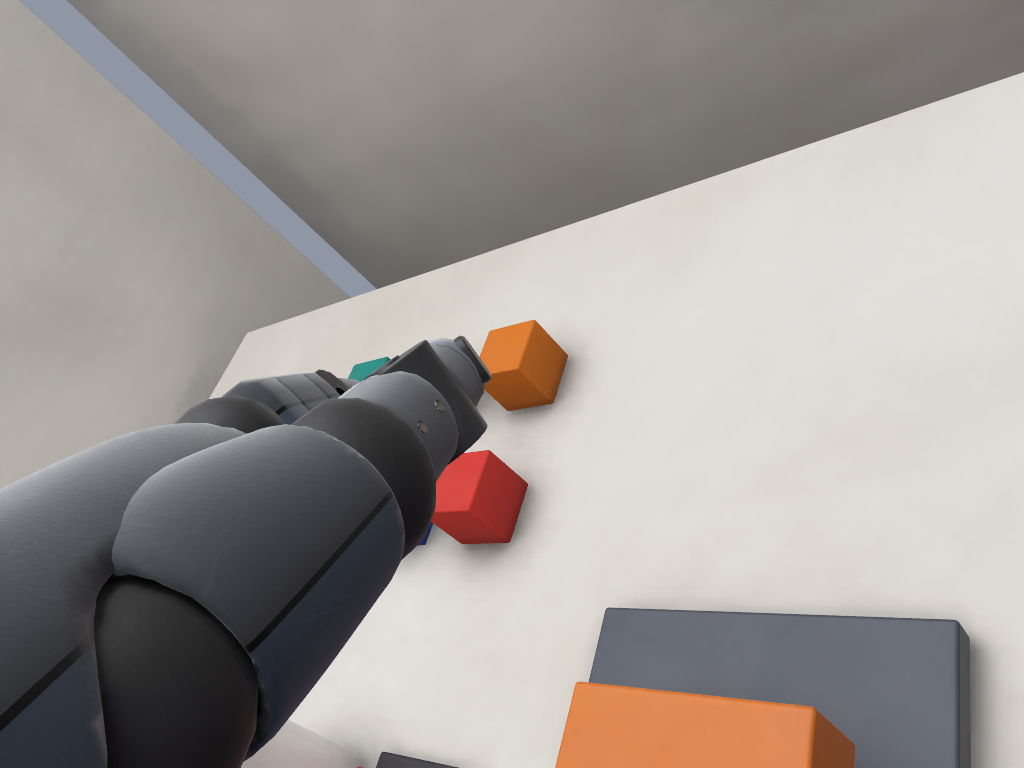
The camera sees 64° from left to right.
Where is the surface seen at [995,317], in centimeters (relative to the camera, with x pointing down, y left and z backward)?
(-3.4, -24.5, -41.5)

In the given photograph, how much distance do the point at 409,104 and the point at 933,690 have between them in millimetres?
907

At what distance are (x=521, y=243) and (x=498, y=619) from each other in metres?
0.375

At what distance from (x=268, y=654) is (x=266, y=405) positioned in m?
0.055

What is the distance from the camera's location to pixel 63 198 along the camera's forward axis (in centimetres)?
95.8

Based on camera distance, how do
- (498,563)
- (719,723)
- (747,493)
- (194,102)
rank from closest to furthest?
(719,723)
(747,493)
(498,563)
(194,102)

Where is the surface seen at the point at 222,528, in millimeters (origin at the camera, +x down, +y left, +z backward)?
(13, 27, -75)

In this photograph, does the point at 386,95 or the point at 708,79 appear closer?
the point at 708,79

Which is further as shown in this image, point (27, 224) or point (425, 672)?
point (27, 224)

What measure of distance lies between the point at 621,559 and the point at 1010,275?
0.254 m

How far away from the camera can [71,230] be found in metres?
0.960

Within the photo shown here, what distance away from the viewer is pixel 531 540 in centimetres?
52.2

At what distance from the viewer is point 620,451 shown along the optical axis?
1.707ft

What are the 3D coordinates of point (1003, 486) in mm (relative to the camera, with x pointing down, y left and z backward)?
(45, -218, -363)

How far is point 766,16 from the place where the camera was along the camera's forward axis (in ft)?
2.656

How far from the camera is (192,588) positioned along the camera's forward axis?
0.229 ft

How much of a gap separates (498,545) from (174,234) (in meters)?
0.737

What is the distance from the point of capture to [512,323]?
68.5 centimetres

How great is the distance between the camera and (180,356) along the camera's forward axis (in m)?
1.040

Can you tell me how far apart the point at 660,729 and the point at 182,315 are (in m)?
0.913

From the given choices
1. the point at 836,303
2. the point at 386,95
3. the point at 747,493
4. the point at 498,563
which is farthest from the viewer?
the point at 386,95

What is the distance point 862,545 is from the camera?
387 mm

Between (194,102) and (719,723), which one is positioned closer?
(719,723)
